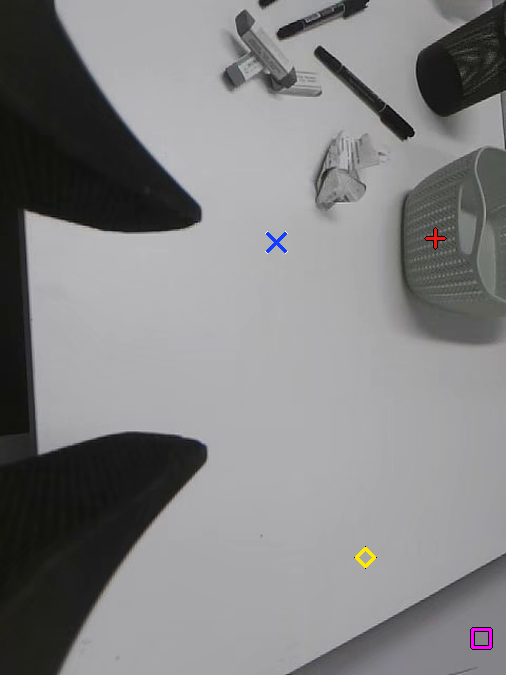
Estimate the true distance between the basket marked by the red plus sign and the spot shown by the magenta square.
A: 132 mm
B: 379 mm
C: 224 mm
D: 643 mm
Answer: B
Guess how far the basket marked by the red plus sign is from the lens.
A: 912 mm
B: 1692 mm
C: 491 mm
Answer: C
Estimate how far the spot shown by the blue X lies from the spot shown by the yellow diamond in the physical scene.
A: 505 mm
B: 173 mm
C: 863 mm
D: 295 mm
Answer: D
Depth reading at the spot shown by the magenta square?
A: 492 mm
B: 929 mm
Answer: A
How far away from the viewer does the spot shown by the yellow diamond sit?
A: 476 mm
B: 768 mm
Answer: A
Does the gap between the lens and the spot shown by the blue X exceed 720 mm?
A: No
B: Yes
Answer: A
